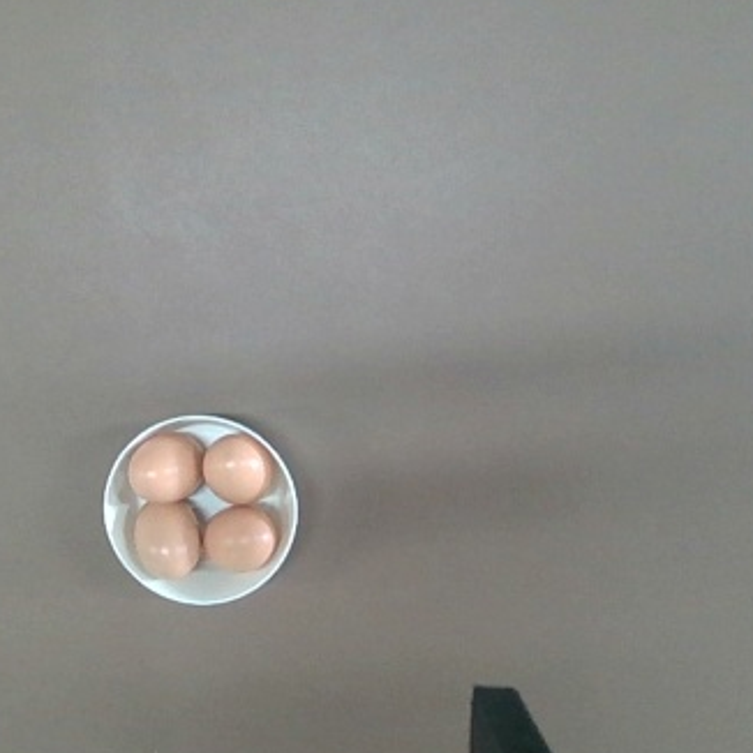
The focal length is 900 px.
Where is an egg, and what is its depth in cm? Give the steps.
Location: (241, 537)
Edge pixels: (204, 539), (278, 539)
Size in pixels = 278 - 204 = 74 px
Real size ~ 4.7 cm
Distance from the camera = focal length * real size / size in pixels = 900 * 4.7 / 74 = 57.2 cm
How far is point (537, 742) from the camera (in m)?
0.127
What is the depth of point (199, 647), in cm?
60.5
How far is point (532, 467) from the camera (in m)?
0.576
